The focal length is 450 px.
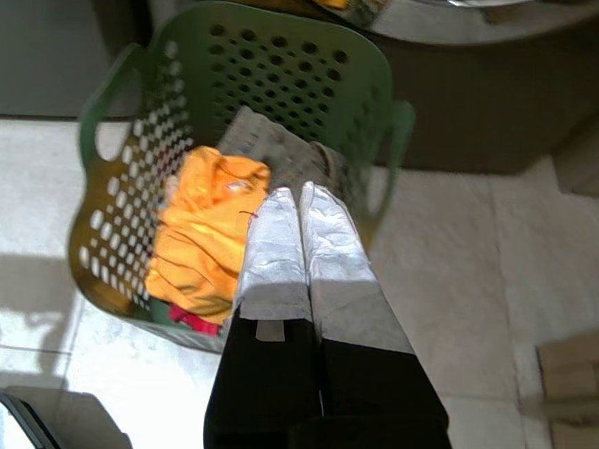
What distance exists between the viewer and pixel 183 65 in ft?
1.84

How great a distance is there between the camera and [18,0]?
21.08 inches

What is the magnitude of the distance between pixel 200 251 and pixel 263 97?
0.796 ft

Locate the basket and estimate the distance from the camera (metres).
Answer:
[293, 71], 0.588 metres

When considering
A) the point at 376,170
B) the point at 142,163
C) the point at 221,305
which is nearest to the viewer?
the point at 142,163

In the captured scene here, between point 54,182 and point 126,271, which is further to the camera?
point 54,182

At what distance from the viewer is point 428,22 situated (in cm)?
51.6

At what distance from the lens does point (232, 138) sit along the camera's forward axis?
0.61 metres

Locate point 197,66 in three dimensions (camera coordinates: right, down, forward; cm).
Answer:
(-13.7, -20.9, 57.9)

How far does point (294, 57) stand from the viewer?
569mm

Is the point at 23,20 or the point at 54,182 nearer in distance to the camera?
the point at 23,20

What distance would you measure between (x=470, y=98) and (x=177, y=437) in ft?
2.02

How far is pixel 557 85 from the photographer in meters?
0.63

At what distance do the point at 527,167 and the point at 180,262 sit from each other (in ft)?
2.06

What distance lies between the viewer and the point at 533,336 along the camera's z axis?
0.74m

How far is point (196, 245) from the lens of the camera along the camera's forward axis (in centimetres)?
53.6

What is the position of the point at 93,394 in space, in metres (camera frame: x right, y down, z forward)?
(-0.285, 0.235, 0.598)

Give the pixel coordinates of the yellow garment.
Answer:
(203, 238)

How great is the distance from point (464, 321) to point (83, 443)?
0.58 m
